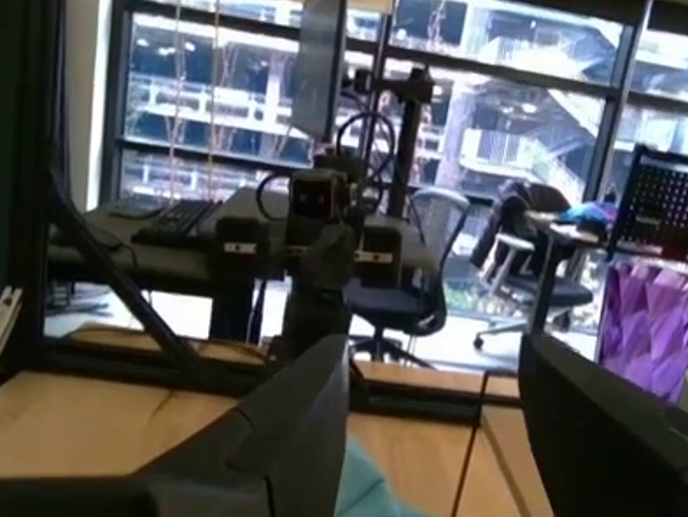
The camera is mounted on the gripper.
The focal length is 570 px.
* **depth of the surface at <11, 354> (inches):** 29.6
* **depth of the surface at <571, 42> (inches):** 137.3
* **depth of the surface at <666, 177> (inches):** 89.6
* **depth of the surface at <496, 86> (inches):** 140.9
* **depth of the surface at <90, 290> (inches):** 42.1
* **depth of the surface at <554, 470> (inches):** 3.4
